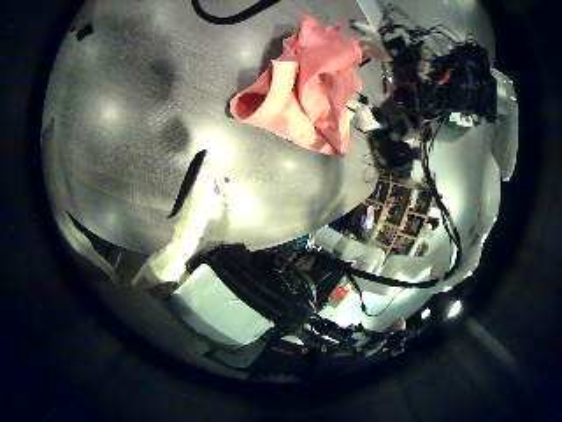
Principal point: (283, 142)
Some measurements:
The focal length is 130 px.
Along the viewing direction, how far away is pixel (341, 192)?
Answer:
approximately 0.439 m
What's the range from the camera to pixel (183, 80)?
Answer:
approximately 0.130 m
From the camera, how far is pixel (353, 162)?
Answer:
approximately 0.469 m
